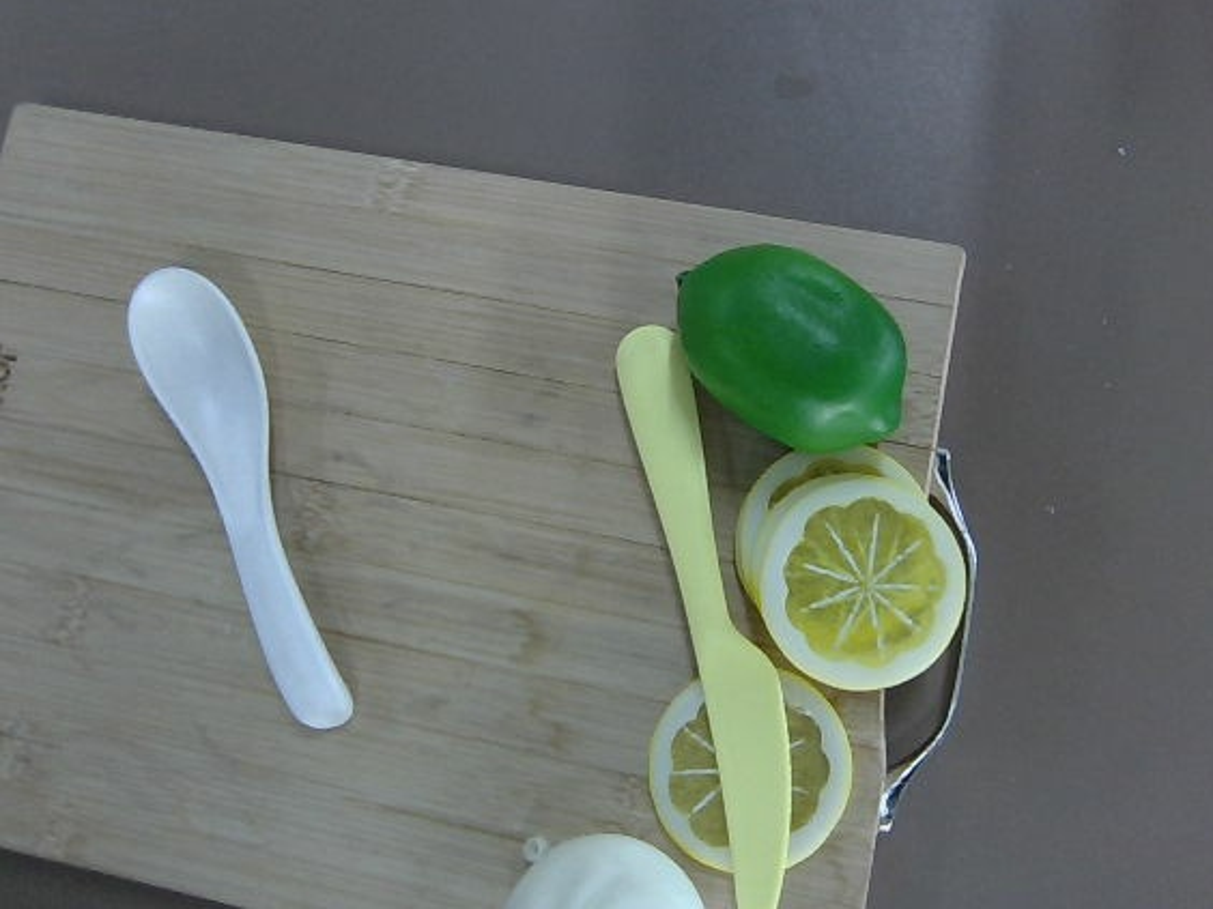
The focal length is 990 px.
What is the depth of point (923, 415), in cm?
30.2
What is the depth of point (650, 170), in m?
0.338
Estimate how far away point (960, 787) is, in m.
0.300
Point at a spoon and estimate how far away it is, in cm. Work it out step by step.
Position in the image: (194, 349)
Opposite edges: (159, 271), (350, 715)
Size in pixels = √((350 - 159)² + (715 - 271)²) = 483 px
Actual size ≈ 14.9 cm
Depth = focal length · actual size / size in pixels = 990 · 14.9 / 483 = 30.5 cm
